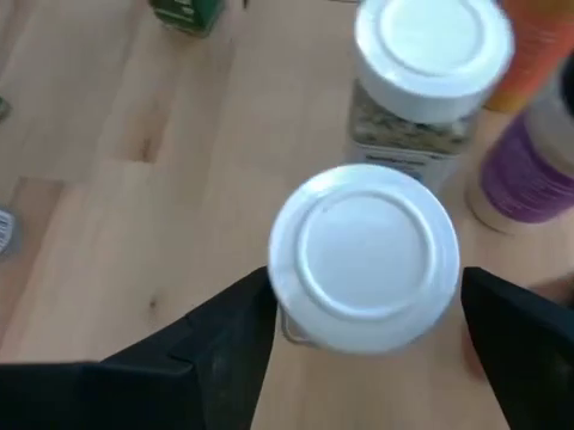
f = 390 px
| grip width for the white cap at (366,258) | 42 mm. |
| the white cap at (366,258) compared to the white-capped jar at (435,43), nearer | The white cap. |
